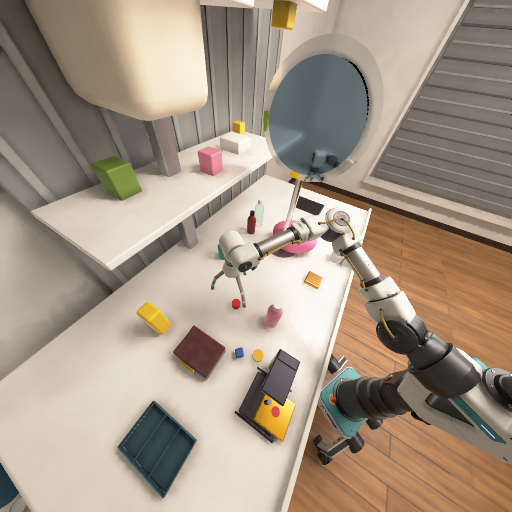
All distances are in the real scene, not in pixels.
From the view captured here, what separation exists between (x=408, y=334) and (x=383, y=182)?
3066 mm

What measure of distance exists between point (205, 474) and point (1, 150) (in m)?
1.147

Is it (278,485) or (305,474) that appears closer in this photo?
(278,485)

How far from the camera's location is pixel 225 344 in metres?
0.825

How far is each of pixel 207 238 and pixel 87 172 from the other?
2.170ft

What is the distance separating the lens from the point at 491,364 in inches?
62.92

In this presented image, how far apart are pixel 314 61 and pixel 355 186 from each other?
9.822ft

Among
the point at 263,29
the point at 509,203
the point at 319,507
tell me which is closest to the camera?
the point at 319,507

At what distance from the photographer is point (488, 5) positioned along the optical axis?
1566mm

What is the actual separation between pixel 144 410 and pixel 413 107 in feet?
11.759

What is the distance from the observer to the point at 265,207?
5.002 feet

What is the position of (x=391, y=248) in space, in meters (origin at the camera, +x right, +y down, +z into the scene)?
(1.845, -0.102, 2.457)

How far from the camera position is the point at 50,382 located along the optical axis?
691 mm

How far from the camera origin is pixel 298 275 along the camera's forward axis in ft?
3.621

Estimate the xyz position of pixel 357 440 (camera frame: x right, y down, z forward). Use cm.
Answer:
(54.3, 98.7, 96.6)

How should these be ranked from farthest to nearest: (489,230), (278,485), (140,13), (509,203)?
(489,230)
(509,203)
(278,485)
(140,13)

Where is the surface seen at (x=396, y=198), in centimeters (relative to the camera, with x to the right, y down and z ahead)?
(225.0, -92.1, 289.0)

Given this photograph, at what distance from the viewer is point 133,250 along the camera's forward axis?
540mm

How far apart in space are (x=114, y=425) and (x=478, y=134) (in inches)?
151.21

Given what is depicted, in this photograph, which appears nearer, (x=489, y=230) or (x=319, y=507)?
(x=319, y=507)

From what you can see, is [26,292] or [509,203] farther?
[509,203]

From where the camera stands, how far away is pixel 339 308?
96.2 cm

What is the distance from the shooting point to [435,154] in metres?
2.305
